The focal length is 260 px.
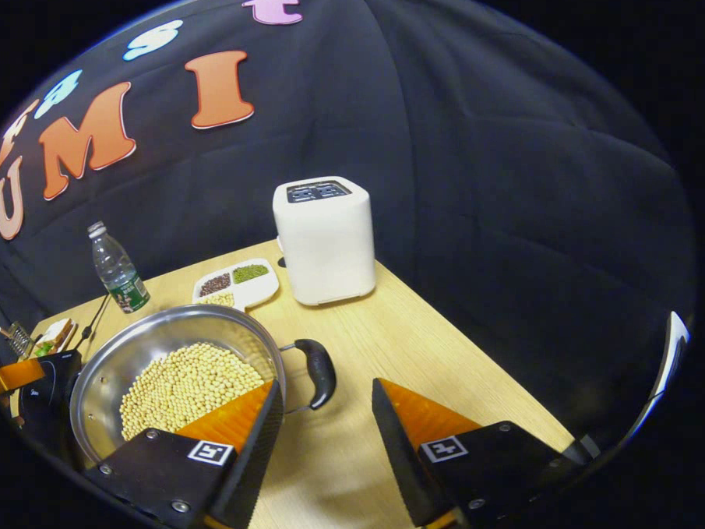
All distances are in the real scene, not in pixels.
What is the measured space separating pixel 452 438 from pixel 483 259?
0.631 meters

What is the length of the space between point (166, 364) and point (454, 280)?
730mm

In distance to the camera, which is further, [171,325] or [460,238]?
[460,238]

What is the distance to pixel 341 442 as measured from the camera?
162mm

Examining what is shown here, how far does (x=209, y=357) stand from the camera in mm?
235

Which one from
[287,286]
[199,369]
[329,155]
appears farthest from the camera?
[329,155]

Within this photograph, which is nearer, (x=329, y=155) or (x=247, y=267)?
(x=247, y=267)

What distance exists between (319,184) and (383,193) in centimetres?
35.1

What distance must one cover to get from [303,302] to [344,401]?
0.162 meters

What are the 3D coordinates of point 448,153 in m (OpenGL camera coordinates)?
(0.264, 0.336, -0.574)

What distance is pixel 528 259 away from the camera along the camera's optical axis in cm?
49.1

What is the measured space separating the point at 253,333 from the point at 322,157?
575 mm

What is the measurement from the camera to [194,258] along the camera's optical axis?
58.7 centimetres

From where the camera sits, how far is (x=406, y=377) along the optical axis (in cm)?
22.2

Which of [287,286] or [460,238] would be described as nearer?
[287,286]

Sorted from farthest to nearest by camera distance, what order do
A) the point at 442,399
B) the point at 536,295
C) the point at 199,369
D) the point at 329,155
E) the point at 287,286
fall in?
1. the point at 329,155
2. the point at 536,295
3. the point at 287,286
4. the point at 199,369
5. the point at 442,399

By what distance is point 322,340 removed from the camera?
279 millimetres

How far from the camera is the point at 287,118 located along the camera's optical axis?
535mm

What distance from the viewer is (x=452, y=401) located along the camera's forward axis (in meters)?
0.187

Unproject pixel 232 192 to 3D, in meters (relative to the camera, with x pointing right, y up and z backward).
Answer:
(-0.302, 0.217, -0.565)

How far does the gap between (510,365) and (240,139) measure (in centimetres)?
103.4

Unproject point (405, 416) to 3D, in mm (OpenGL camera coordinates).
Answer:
(27, -80, -95)

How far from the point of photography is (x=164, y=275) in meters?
0.478
